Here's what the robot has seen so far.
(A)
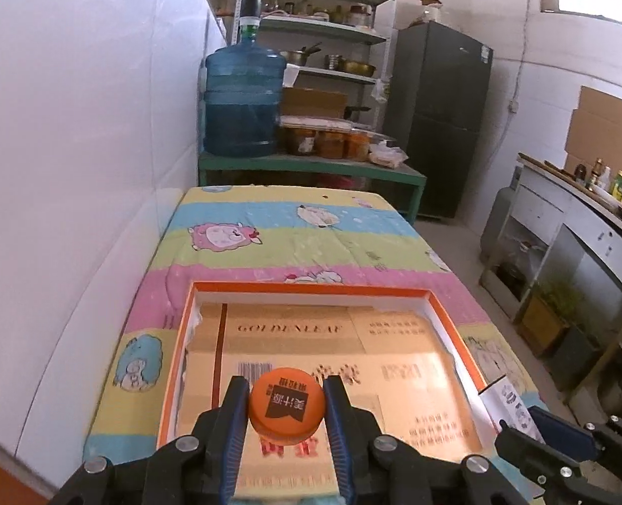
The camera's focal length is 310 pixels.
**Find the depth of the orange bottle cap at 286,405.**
~102 mm

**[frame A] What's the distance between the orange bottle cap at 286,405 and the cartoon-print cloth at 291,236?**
~436 mm

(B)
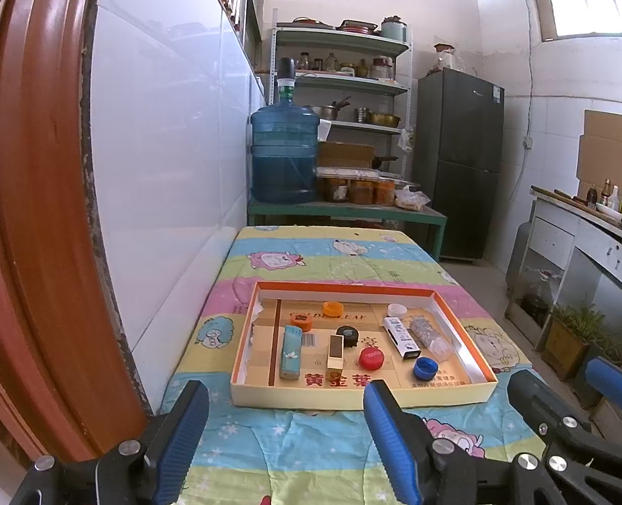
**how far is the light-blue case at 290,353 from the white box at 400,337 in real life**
~150 mm

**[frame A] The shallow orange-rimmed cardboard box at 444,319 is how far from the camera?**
~344 mm

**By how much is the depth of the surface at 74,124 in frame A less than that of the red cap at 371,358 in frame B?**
153 mm

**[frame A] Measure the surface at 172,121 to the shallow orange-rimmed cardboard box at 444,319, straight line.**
~593 mm

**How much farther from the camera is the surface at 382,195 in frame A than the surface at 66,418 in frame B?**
2132 mm

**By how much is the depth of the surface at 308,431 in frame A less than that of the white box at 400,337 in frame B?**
289 mm

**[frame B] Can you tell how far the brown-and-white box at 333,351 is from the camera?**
~341 mm

